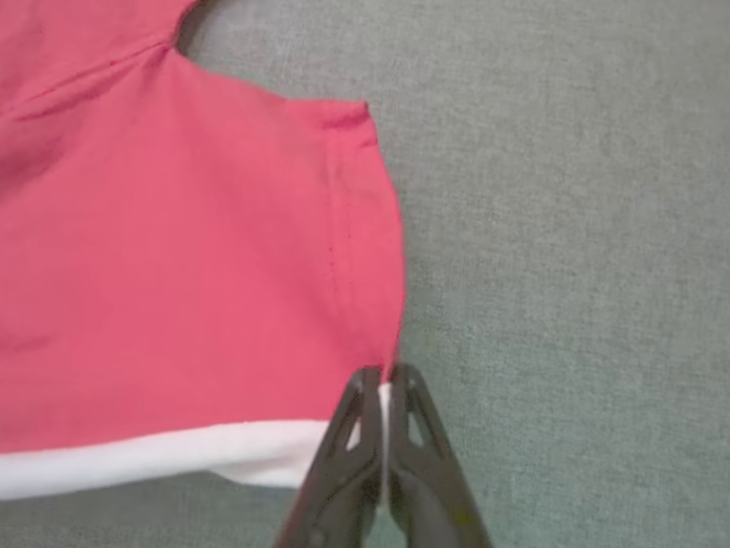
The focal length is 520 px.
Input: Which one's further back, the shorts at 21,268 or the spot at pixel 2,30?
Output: The spot at pixel 2,30.
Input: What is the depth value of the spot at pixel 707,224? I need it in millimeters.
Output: 204 millimeters.
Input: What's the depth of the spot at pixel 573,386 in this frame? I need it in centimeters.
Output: 18.1 centimeters.
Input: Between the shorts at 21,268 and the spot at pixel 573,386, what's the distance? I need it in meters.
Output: 0.208 meters.
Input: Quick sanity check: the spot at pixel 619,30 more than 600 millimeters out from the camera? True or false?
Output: False.
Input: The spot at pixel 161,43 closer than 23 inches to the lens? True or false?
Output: True.
